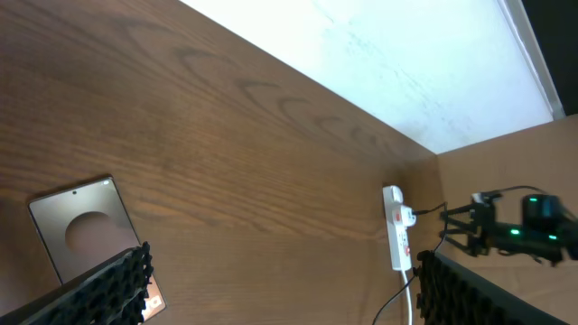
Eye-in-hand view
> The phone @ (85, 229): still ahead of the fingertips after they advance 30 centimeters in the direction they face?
no
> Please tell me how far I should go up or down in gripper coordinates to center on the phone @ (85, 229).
down by 12.2 centimeters
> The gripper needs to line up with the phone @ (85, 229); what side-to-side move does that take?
left by 21.3 centimeters
